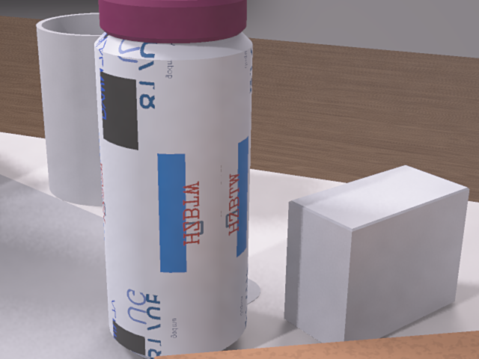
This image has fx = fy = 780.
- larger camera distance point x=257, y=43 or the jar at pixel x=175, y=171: Point x=257, y=43.
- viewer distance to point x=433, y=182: 362 millimeters.
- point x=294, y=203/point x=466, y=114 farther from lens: Point x=466, y=114.
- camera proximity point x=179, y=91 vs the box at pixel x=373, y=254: Point x=179, y=91.
